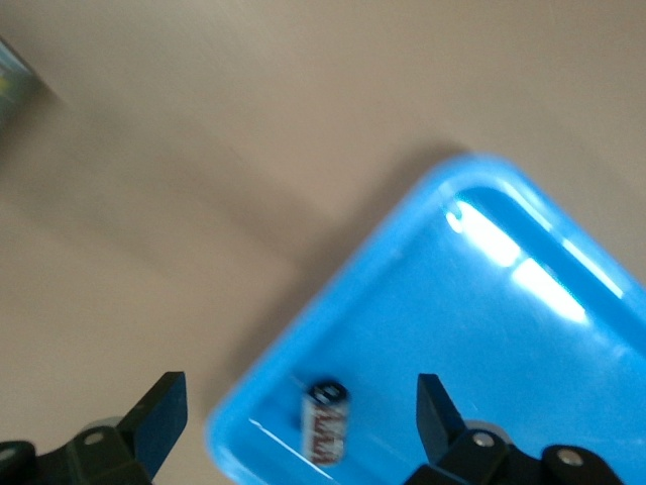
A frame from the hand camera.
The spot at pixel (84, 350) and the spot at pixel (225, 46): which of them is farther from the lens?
spot at pixel (84, 350)
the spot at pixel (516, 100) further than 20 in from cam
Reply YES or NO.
NO.
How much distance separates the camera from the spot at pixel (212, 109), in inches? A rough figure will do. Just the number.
9
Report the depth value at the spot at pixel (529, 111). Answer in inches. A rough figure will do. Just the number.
9
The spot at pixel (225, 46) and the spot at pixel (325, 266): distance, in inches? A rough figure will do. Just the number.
6
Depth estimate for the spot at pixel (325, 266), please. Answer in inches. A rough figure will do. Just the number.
10
